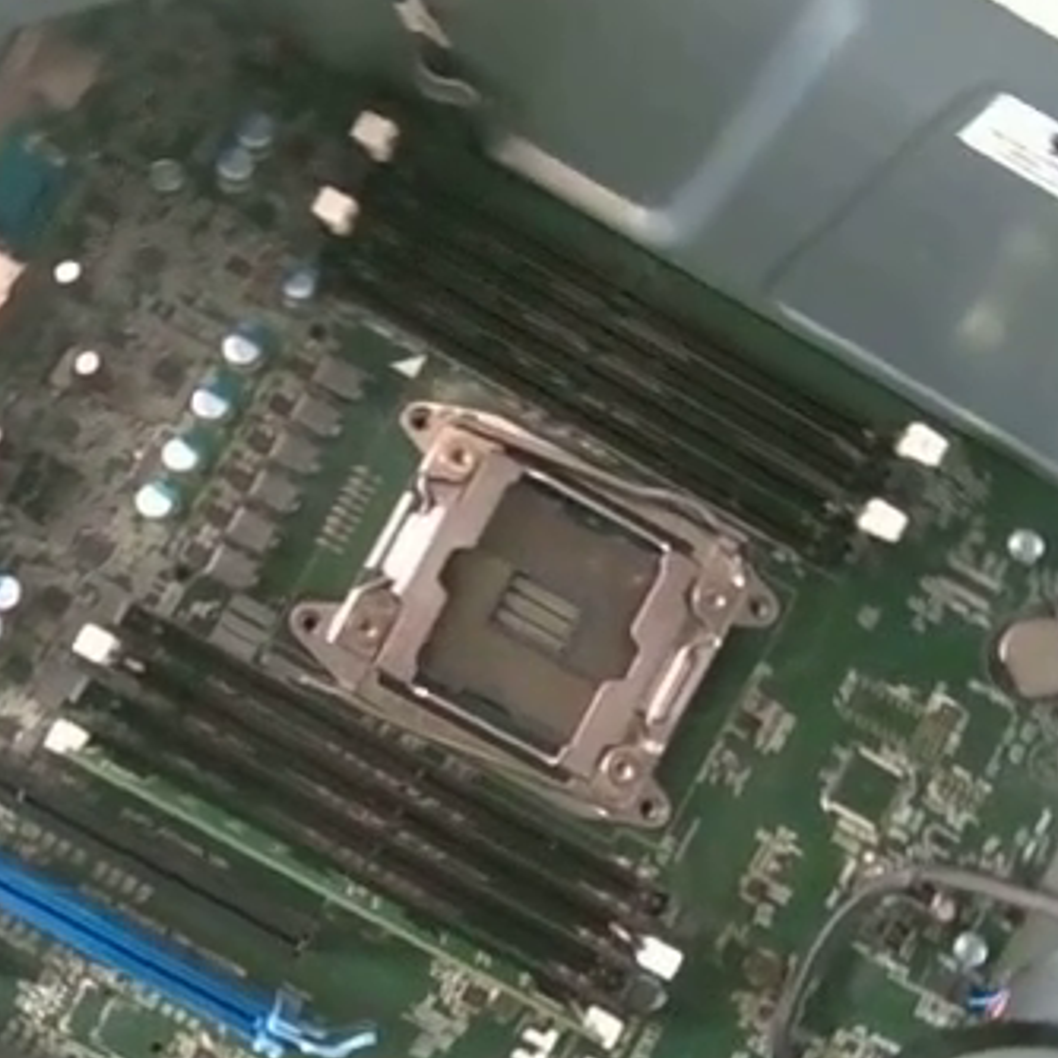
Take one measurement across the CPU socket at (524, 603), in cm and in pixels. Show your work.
True span: about 8.3 cm
Edge pixels: (385, 534), (694, 688)
Apparent span = sqrt((694 - 385)^2 + (688 - 534)^2) = 345 px
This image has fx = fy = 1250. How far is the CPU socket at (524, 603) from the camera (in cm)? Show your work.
Distance = focal length * true span / apparent span = 1250 * 8.3 / 345 = 30.1 cm
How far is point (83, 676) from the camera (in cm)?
28.1
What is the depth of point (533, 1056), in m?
0.305
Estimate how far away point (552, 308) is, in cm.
30.3
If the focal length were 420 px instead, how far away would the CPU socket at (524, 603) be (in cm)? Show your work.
Distance = focal length * true span / apparent span = 420 * 8.3 / 345 = 10.1 cm
